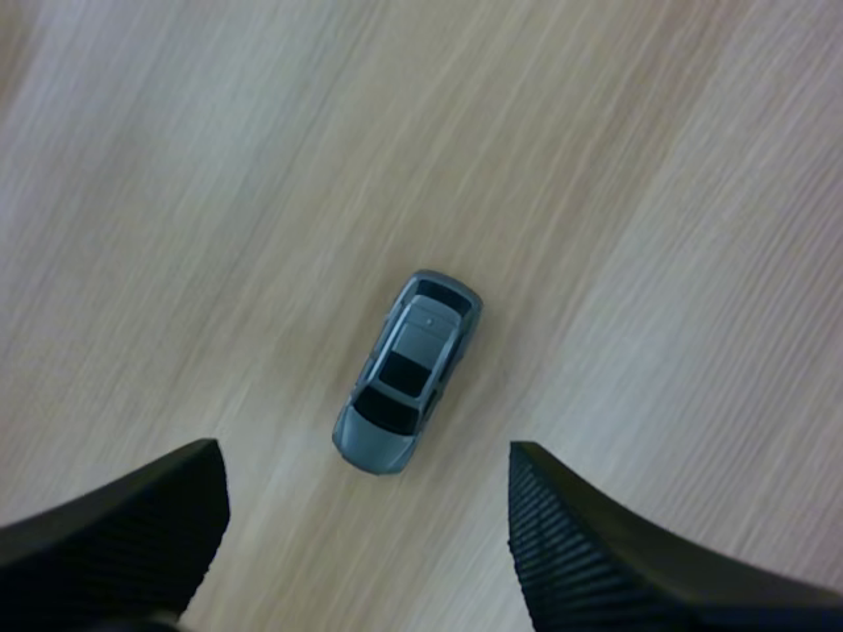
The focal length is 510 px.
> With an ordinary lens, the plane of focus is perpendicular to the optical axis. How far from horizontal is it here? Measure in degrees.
7°
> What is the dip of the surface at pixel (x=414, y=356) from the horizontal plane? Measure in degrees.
6°
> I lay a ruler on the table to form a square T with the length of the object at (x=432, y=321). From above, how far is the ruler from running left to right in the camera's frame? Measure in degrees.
28°
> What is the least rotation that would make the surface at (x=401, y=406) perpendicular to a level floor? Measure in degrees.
73°
